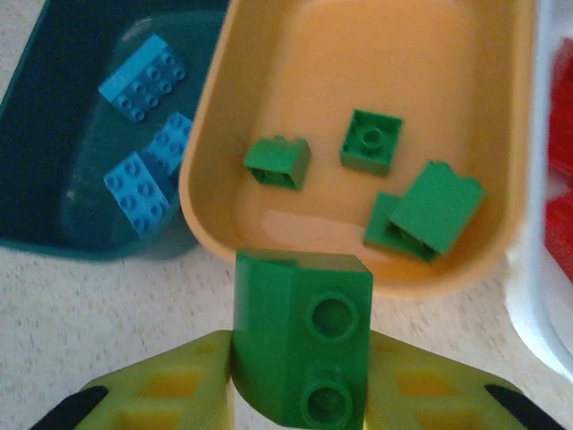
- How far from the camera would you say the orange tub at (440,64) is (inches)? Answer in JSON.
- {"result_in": 9.3}
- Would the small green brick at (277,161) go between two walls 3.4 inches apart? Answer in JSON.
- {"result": true}
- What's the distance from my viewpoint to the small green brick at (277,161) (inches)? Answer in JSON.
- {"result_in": 8.4}
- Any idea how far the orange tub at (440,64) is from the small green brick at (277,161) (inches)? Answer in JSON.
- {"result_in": 5.2}
